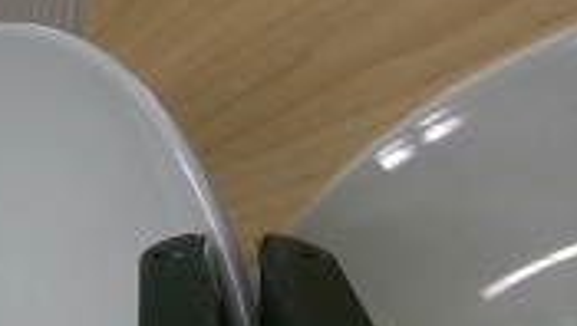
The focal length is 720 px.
[INFO] lens-to-point (407, 70) distance: 19.2 cm.
[INFO] point (407, 70)–point (176, 215) distance: 8.9 cm.
[INFO] camera range to point (176, 215): 12.5 cm.
[INFO] straight-line distance point (301, 57) to point (519, 255): 10.1 cm.
